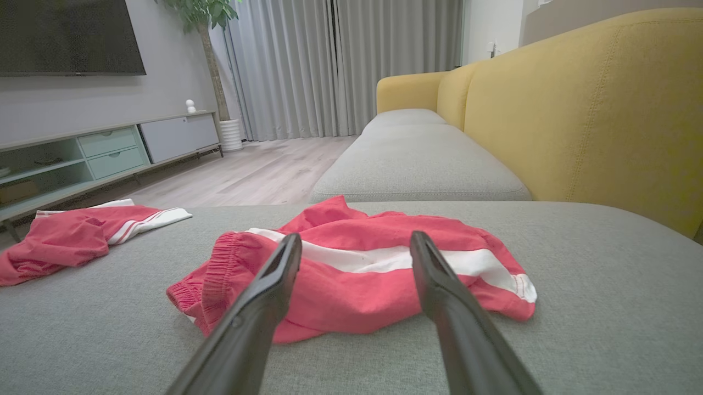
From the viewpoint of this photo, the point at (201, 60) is 3210mm away.
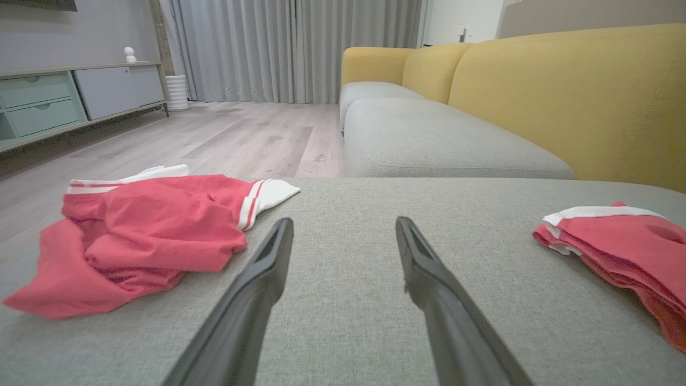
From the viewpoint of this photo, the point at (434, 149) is 662mm away.
